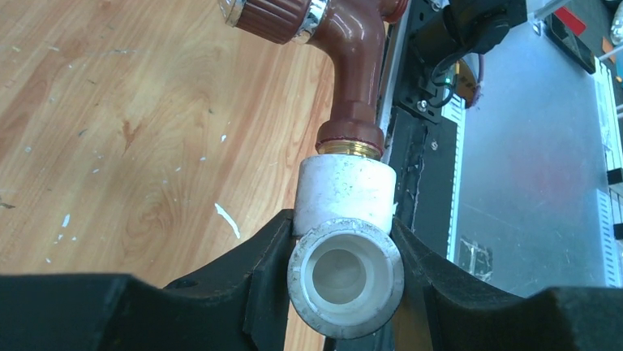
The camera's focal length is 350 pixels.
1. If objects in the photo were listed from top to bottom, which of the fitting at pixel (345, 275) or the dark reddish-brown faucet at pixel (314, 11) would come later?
the fitting
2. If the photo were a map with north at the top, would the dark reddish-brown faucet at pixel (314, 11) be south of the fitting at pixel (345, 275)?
no
